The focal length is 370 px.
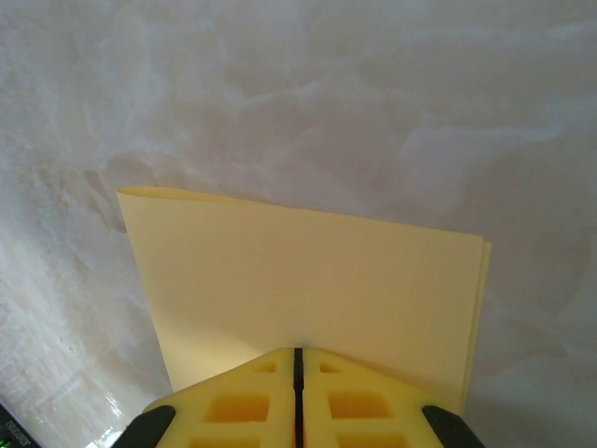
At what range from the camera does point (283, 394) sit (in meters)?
0.068

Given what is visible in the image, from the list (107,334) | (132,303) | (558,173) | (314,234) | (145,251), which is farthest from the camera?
(107,334)

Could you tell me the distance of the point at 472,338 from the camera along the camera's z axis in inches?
2.59

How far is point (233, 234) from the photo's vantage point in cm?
8.9

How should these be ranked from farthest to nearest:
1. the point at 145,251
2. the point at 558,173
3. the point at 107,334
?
1. the point at 107,334
2. the point at 145,251
3. the point at 558,173

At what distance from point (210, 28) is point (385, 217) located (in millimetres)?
52

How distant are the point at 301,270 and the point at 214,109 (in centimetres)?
4.1

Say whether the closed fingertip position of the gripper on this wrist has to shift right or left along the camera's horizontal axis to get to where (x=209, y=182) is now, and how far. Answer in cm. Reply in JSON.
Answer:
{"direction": "left", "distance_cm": 2.3}

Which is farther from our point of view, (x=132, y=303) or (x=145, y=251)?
(x=132, y=303)

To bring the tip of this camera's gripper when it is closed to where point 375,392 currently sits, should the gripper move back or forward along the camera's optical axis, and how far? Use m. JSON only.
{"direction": "back", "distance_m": 0.024}

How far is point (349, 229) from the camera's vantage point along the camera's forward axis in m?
0.072

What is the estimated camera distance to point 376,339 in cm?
7.7

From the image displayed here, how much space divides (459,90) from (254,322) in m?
0.071

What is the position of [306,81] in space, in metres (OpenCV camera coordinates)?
(0.001, -0.027, 0.067)

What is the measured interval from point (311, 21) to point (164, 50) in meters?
0.040

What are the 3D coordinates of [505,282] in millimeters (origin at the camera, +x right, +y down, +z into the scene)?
(34, 9, 59)

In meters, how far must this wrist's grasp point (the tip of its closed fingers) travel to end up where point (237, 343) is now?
0.020

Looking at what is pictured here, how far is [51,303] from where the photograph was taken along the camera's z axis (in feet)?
0.616

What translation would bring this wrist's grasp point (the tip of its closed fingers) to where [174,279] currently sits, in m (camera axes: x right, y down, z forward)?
(-0.037, -0.020, 0.016)

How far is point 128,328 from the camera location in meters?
0.146

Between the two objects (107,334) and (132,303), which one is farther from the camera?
(107,334)

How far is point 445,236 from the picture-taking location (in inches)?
2.45

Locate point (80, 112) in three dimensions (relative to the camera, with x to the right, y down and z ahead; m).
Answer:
(-0.067, -0.036, 0.112)

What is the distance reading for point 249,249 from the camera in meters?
0.088

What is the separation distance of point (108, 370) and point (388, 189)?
0.171m
